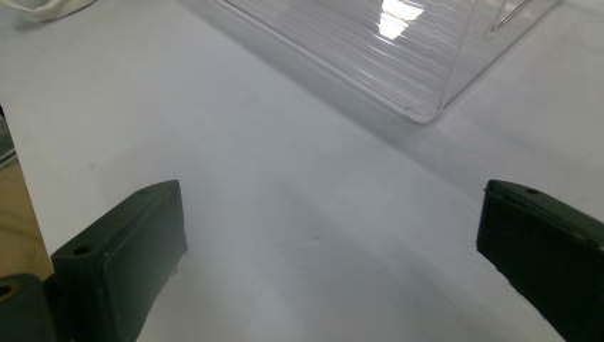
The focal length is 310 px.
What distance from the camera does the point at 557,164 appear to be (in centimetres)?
14.4

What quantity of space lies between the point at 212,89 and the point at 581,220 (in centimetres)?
19.3

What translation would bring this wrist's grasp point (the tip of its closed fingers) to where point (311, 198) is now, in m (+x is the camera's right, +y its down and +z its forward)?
(-0.004, 0.007, 0.039)

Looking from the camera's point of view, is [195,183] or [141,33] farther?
[141,33]

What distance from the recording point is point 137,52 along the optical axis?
23.9 cm

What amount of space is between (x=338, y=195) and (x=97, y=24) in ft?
0.884

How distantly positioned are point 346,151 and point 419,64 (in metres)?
0.078

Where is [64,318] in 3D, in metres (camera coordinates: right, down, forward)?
(-0.043, 0.027, 0.056)

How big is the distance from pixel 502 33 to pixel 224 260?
21.2 cm

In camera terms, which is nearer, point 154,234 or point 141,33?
point 154,234

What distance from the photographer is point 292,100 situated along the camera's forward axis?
188mm

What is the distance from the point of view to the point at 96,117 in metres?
0.205

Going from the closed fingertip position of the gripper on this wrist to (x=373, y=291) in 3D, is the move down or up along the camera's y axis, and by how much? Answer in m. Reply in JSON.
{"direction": "down", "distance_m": 0.043}

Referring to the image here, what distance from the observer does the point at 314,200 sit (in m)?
0.151

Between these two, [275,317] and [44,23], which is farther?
[44,23]

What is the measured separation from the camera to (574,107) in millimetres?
159

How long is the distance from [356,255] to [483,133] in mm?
92

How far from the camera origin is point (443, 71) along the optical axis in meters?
0.184

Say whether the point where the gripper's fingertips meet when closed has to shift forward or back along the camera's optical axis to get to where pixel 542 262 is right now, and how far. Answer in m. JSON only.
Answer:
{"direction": "back", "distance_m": 0.041}

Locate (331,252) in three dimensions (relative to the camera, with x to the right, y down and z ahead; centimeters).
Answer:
(1.3, 3.6, 13.6)

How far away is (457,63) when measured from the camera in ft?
0.608

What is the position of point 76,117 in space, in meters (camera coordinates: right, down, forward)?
(-0.153, -0.036, 0.208)

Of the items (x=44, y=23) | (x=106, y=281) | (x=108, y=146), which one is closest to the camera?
(x=106, y=281)

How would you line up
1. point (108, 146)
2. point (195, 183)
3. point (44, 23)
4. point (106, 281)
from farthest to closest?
point (44, 23) → point (108, 146) → point (195, 183) → point (106, 281)

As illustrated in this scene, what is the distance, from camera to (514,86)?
0.171 metres

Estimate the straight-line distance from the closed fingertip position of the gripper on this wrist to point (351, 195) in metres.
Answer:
0.040

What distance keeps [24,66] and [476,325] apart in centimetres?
34.9
